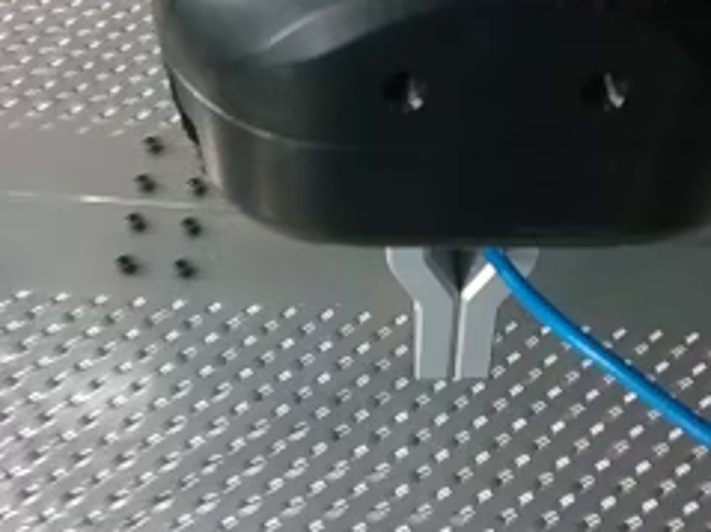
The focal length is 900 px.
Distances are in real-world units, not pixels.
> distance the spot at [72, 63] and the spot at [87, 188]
108 mm
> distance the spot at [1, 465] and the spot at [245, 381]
119 mm
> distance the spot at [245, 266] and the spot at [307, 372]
77 mm
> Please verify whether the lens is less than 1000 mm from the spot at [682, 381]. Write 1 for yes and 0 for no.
1
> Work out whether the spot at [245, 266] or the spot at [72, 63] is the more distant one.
The spot at [72, 63] is the more distant one.
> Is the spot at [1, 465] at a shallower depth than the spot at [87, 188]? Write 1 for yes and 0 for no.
1
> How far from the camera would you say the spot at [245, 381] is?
The camera is 458 mm from the spot at [245, 381].
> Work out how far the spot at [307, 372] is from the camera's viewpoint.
It's 463 mm away.
